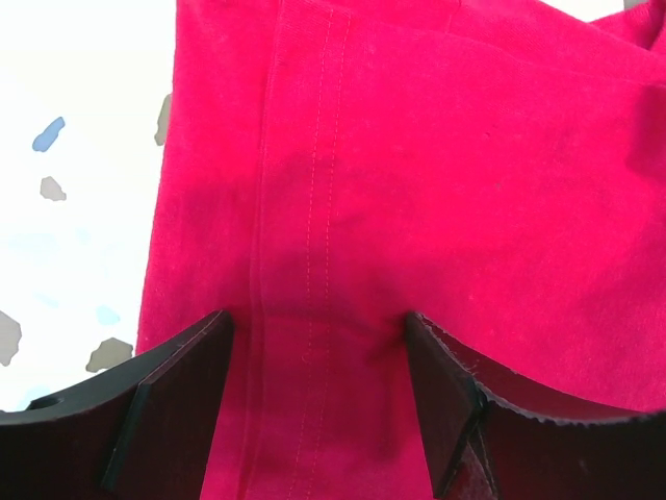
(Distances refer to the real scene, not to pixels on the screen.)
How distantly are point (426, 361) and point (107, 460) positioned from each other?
0.265 feet

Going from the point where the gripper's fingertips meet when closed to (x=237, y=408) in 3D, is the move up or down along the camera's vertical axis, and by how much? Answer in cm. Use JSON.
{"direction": "down", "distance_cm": 3.6}

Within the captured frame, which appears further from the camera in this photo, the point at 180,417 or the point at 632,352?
the point at 632,352

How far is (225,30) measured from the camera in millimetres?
147

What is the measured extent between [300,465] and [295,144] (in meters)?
0.124

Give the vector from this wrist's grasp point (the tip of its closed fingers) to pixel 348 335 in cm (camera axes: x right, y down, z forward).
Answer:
(1.1, 0.7, 0.8)

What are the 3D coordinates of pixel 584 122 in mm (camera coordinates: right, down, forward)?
(94, -50, 154)

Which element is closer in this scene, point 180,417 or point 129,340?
point 180,417

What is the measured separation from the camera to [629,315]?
6.27 inches

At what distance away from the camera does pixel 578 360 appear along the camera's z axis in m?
0.161

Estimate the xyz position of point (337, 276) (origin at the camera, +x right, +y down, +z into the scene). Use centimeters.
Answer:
(-0.1, 0.9, 15.1)

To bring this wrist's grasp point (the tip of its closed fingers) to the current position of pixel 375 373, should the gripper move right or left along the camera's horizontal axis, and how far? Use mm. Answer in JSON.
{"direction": "right", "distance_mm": 22}

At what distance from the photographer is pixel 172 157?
148 millimetres

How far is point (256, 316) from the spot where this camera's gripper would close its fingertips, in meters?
0.024

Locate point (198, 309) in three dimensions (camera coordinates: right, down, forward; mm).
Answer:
(-53, 21, 151)

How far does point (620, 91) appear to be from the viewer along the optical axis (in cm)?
15.3

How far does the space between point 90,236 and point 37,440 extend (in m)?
0.117

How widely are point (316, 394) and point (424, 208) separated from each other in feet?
0.271

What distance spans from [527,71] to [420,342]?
109 mm

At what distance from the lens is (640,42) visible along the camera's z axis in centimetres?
15.0

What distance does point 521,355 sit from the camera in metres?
0.160

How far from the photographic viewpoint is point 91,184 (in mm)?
150

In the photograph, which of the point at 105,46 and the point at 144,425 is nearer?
the point at 144,425

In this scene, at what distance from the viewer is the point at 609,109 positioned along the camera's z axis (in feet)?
0.504

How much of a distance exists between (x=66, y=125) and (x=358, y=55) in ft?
0.365
